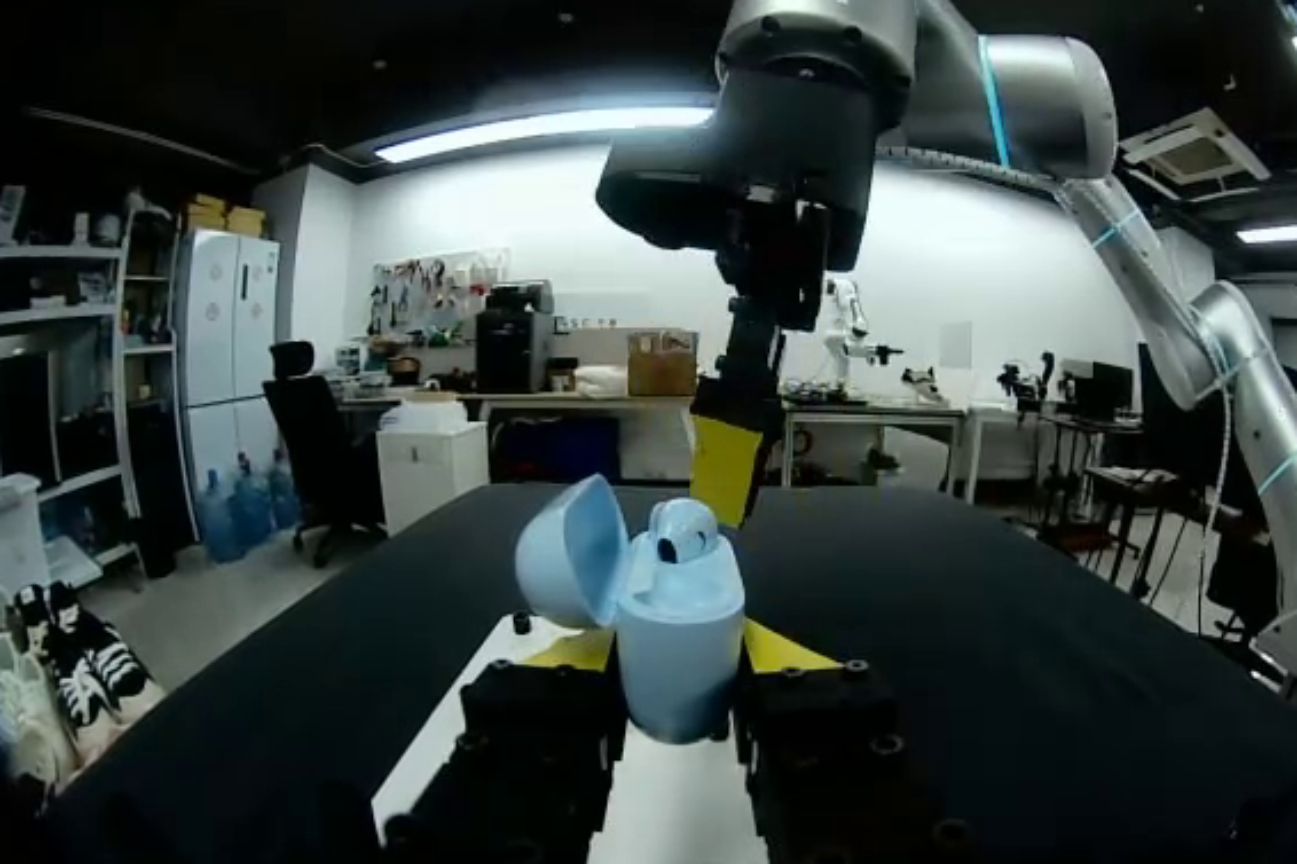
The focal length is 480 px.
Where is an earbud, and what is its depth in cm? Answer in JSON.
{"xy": [681, 525], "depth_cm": 10.4}
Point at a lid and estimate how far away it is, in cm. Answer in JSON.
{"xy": [585, 509], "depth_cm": 10.2}
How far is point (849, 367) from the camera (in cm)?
272.9
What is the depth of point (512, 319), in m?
2.516
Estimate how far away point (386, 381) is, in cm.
279.8
